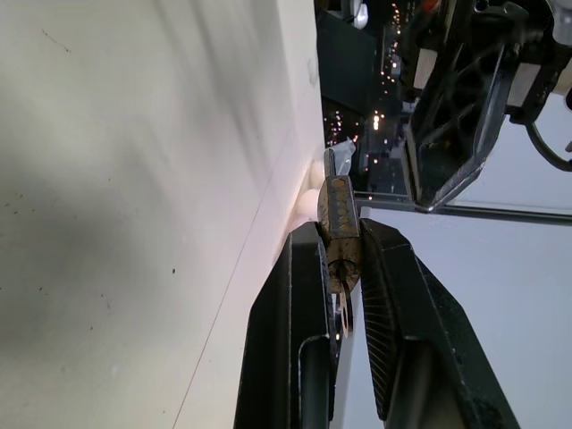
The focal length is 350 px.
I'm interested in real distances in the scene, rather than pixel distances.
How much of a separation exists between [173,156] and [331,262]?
0.159 m

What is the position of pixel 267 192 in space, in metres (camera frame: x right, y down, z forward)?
(-0.016, -0.024, 0.408)

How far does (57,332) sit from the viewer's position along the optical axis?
0.147 m

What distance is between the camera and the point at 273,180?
1.384 ft

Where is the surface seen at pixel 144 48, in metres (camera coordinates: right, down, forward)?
(-0.073, -0.087, 0.185)

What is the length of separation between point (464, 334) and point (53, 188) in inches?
5.86

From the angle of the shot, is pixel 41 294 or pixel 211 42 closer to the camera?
pixel 41 294

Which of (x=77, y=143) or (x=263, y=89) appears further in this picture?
(x=263, y=89)

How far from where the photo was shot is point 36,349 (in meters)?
0.138

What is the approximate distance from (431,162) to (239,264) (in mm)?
245

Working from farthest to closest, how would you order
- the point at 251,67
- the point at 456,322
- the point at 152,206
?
1. the point at 251,67
2. the point at 152,206
3. the point at 456,322

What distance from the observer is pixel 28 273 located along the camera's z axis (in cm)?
13.2

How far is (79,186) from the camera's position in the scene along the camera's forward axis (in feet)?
0.499

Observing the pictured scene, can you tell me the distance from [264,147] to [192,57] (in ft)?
0.524

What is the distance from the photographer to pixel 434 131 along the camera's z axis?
0.134 metres

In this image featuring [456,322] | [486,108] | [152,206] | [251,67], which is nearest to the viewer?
[456,322]

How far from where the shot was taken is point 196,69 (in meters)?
0.235

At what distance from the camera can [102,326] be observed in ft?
0.563

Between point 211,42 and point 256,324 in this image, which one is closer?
point 256,324

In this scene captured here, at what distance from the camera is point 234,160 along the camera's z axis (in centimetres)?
31.0

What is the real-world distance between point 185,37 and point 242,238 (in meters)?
0.189

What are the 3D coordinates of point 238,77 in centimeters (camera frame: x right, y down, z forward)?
(-3.7, -11.6, 29.9)

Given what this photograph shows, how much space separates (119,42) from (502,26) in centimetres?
16.3
